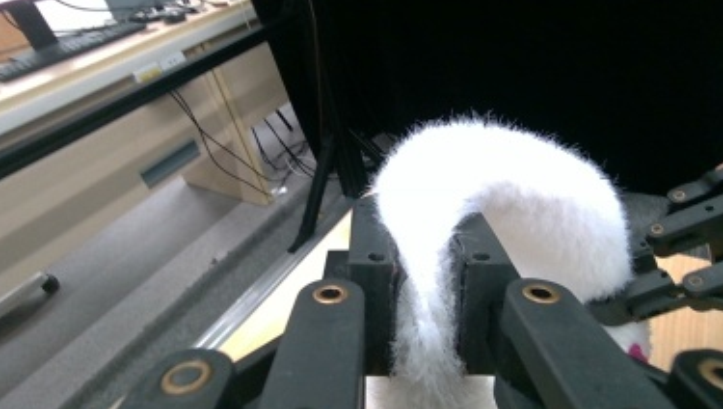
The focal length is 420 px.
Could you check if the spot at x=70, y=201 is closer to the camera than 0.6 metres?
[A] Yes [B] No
[B]
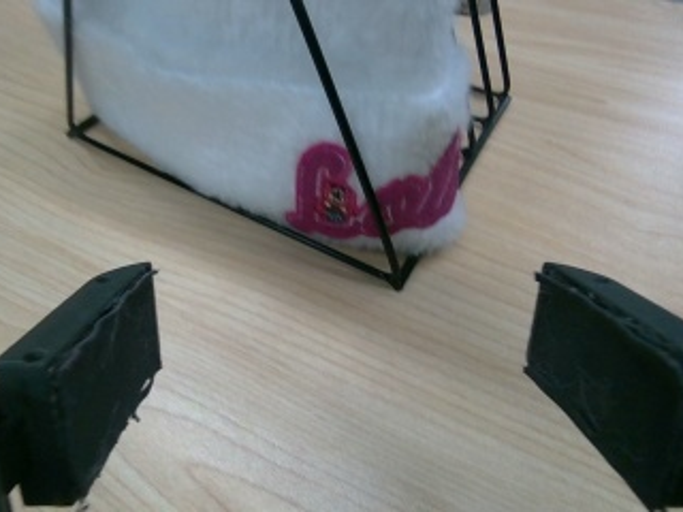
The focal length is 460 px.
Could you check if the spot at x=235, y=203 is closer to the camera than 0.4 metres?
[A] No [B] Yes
[B]
